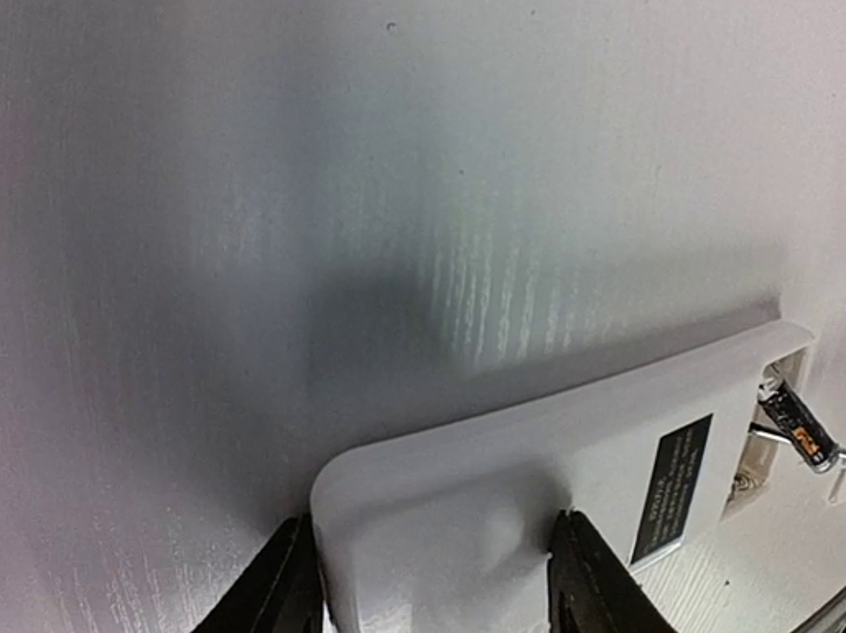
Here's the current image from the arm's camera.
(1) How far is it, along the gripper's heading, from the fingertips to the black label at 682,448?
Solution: 1.5 centimetres.
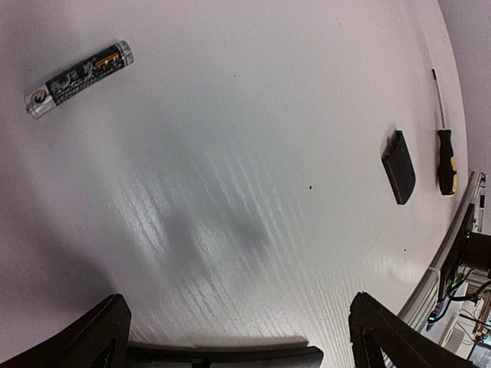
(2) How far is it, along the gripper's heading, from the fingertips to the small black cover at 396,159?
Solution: 11.2 centimetres.
